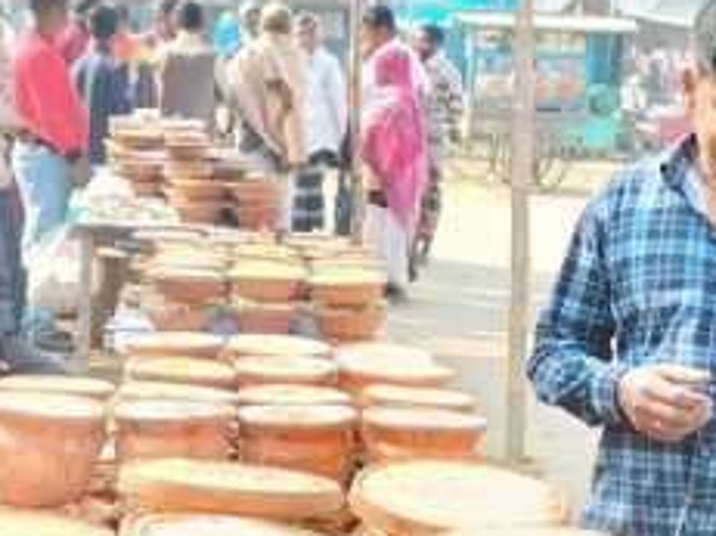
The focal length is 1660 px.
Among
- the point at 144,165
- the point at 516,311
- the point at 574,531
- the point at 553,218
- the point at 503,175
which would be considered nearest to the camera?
the point at 574,531

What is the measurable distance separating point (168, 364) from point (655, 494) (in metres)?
1.04

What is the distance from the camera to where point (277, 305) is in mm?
4280

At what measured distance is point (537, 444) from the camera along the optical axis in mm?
7480

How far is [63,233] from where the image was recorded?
765cm

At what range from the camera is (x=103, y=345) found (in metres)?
7.01

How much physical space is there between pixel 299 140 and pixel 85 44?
12.8 ft

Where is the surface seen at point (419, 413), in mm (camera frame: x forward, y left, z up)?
(2840, -105, -248)

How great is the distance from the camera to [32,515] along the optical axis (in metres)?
2.46

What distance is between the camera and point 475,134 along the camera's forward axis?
2501 cm

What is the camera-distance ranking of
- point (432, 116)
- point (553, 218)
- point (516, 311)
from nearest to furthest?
point (516, 311) → point (432, 116) → point (553, 218)

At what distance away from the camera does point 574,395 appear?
8.62 ft

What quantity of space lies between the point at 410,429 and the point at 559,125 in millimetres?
21360

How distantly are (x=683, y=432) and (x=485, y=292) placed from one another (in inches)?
380

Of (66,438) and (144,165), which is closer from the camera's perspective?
(66,438)

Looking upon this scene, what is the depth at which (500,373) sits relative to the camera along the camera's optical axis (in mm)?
8870

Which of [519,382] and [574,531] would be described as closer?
[574,531]

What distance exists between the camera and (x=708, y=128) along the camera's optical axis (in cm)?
255

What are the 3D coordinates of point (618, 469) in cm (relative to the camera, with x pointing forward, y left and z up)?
(262, -40, -31)

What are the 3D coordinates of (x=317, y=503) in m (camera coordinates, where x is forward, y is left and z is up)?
(2.37, 0.06, -0.34)

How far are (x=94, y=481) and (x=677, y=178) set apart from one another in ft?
3.41

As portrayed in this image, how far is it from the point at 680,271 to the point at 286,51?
745 cm

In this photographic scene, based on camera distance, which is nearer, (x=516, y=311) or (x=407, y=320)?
(x=516, y=311)
